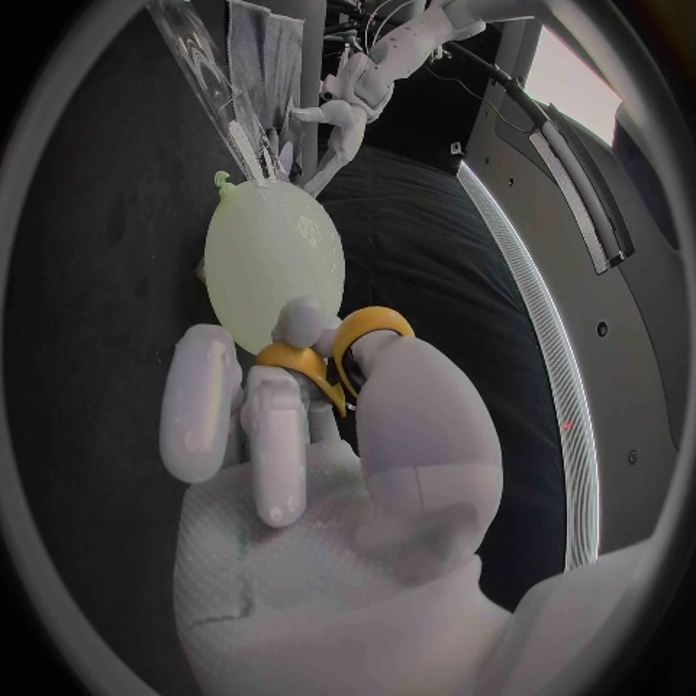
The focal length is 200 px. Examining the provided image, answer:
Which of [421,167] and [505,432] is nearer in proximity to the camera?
[505,432]

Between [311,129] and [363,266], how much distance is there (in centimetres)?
63.4

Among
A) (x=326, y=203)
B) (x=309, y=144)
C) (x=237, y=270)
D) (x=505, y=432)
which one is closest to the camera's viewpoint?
(x=237, y=270)

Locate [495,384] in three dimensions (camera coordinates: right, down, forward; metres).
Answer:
(0.830, 0.165, 0.868)

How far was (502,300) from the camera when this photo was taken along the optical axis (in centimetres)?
115.4

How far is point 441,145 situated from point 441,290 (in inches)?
85.14

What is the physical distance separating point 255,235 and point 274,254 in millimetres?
21

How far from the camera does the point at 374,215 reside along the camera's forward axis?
4.065 ft

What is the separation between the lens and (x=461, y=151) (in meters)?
1.836

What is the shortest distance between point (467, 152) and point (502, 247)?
1367mm

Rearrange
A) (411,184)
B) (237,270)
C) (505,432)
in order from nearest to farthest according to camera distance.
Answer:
(237,270), (505,432), (411,184)

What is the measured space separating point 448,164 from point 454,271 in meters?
1.984

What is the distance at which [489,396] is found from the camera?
0.836m

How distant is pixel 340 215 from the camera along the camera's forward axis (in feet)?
3.851

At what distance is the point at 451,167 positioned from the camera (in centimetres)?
204.9

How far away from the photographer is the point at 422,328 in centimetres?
92.0

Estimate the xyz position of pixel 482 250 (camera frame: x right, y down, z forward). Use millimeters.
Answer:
(1218, -679, 1374)

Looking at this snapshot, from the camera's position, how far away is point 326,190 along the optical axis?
1.291 meters

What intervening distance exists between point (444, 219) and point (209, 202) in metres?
1.800

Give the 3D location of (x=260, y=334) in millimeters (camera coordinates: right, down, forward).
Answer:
(-77, -10, 174)

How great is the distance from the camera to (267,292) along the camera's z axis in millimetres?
159

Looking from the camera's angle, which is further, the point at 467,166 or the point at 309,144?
the point at 467,166

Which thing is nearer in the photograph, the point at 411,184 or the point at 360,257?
the point at 360,257
